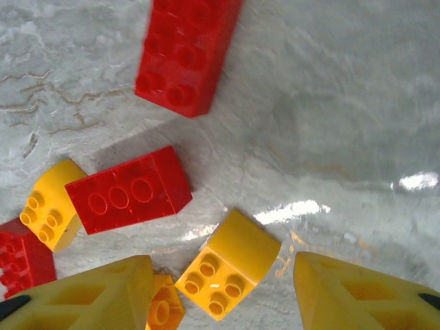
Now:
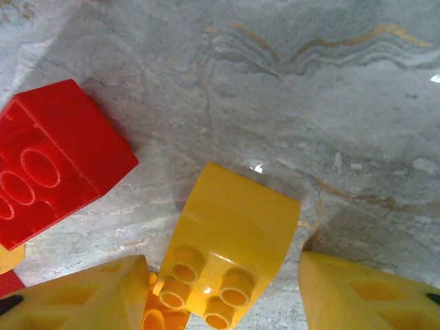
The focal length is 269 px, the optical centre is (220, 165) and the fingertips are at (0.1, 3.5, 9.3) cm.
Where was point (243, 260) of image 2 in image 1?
[242, 270]
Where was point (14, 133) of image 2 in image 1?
[134, 167]
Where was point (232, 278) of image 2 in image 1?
[234, 279]
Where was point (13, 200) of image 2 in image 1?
[111, 203]
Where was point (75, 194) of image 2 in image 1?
[155, 209]
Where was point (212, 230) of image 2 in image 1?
[228, 248]
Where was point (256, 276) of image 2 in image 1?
[248, 282]
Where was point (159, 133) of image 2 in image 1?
[208, 185]
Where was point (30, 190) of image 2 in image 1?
[127, 200]
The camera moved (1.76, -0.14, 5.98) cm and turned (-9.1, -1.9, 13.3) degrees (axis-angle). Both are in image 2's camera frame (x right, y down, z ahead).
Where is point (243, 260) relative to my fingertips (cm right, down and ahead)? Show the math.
Same point in image 1: (242, 270)
Lens distortion: small
Corrected for the turn = (242, 270) rotated by (9.1, 1.9, -13.3) degrees = (268, 216)
Disparity in y = 216 − 260 = -44 px
Pixels from centre = 216 − 165 = 51 px
Depth = (focal length × move down − pixels from centre × move ahead) ÷ disparity = (269 × (-0.14) − 51 × 5.98) ÷ (-44) = (-37.66 − 304.98) ÷ (-44) = -342.64 ÷ (-44) = 7.8 cm
Right of the camera = (x − centre x) × depth ÷ focal length = (243 − 220) × 7.8 ÷ 269 = 0.7 cm
Down from the camera = (y − centre y) × depth ÷ focal length = (260 − 165) × 7.8 ÷ 269 = 2.8 cm
From the fingertips = (right, down, depth) − fingertips = (0.7, 2.8, 7.8) − (0.1, 3.5, 9.3) = (0.6, -0.7, -1.5) cm
If I closed now, would that point be between the fingertips? maybe
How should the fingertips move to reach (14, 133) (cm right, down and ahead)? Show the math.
Same point in image 1: (134, 167)
Lens distortion: small
Corrected for the turn = (134, 167) rotated by (9.1, 1.9, -13.3) degrees = (141, 143)
Disparity in x = 141 − 14 = 127 px
Pixels from centre = 141 − 220 = -79 px
Depth = (focal length × move right − pixels from centre × move ahead) ÷ disparity = (269 × 1.76 − (-79) × 5.98) ÷ 127 = (473.44 − (-472.42)) ÷ 127 = 945.86 ÷ 127 = 7.4 cm
Right of the camera = (x − centre x) × depth ÷ focal length = (14 − 220) × 7.4 ÷ 269 = -5.7 cm
Down from the camera = (y − centre y) × depth ÷ focal length = (133 − 165) × 7.4 ÷ 269 = -0.9 cm
From the fingertips = (right, down, depth) − fingertips = (-5.7, -0.9, 7.4) − (0.1, 3.5, 9.3) = (-5.8, -4.4, -1.9) cm
If I closed now, would that point be between the fingertips? no
